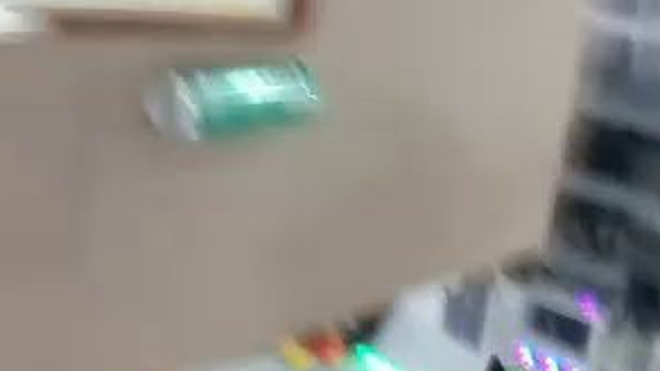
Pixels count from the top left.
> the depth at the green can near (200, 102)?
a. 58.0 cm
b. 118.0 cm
a.
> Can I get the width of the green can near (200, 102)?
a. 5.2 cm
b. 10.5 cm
a.
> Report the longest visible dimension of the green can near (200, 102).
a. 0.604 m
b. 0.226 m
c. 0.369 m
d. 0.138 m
d.
